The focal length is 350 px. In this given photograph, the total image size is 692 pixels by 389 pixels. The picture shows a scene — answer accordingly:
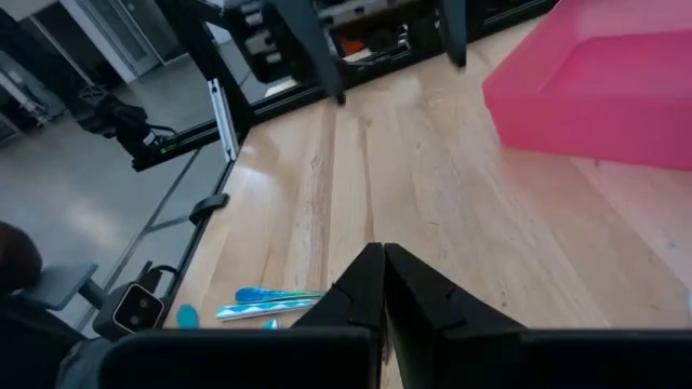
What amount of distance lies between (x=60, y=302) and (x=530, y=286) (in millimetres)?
762

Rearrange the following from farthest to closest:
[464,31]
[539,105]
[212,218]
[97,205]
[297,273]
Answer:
1. [97,205]
2. [212,218]
3. [297,273]
4. [539,105]
5. [464,31]

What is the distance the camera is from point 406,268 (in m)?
0.085

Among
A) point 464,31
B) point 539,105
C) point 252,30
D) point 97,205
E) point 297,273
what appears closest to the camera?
point 464,31

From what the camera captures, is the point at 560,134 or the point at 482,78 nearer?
the point at 560,134

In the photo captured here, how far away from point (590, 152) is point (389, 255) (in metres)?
0.288

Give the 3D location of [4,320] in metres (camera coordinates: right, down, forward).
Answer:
(-0.706, 0.256, 0.718)

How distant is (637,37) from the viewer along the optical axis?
1.338 feet

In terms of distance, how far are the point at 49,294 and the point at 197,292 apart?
1.641 ft

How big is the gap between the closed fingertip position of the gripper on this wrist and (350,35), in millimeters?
176

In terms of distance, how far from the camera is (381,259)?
0.297 ft

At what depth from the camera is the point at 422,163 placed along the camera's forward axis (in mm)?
387

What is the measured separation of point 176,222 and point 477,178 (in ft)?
7.340

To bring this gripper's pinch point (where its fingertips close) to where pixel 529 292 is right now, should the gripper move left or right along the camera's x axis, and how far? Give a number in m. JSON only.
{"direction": "right", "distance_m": 0.113}

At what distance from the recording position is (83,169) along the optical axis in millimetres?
3823

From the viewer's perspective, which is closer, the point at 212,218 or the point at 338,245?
the point at 338,245

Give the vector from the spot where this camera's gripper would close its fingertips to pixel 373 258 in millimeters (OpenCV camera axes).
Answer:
(-4, -2, -18)

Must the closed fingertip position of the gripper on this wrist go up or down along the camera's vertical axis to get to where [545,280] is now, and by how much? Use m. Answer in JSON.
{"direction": "down", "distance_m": 0.039}

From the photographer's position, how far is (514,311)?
0.760ft

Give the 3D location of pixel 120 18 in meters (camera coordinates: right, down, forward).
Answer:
(-3.001, -2.337, 4.581)

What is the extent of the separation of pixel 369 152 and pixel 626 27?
1.121 feet

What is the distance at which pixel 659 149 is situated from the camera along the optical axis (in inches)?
10.28

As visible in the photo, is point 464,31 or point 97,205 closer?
point 464,31

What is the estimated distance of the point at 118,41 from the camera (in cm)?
465.6

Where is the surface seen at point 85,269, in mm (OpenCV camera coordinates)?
(-510, 143, 676)

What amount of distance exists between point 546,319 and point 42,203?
4613 mm

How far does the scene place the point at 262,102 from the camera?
68.5 cm
